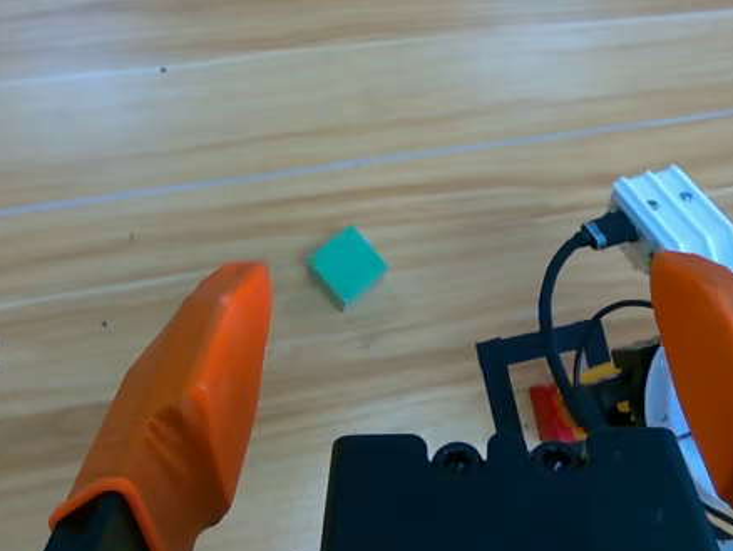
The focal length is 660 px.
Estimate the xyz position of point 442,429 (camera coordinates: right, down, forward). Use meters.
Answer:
(0.055, 0.110, 0.474)

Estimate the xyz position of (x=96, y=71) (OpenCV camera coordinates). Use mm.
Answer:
(-205, -156, 510)

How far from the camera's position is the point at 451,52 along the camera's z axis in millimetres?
539

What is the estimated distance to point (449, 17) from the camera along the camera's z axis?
0.545 meters

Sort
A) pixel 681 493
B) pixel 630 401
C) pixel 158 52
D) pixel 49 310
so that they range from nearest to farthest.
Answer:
pixel 681 493 → pixel 630 401 → pixel 49 310 → pixel 158 52

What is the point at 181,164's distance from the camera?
1.640 feet

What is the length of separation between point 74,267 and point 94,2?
21.3 cm

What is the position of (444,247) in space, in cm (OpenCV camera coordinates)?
(6.0, -2.2, 50.3)

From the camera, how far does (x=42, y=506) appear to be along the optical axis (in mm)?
445

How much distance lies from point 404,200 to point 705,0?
0.352 meters

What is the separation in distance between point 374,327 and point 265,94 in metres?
0.201

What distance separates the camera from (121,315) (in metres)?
0.474

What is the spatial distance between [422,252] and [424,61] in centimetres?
16.3

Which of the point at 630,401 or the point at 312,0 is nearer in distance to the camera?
the point at 630,401

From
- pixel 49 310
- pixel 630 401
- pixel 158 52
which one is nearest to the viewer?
pixel 630 401

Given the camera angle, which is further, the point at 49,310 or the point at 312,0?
the point at 312,0

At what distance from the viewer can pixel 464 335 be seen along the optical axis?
49.0 cm

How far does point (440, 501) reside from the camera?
73 millimetres

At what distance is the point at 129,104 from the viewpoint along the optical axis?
1.662ft

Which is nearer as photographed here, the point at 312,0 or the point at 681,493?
the point at 681,493

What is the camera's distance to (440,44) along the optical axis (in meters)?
0.539

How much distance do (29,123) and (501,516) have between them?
519mm
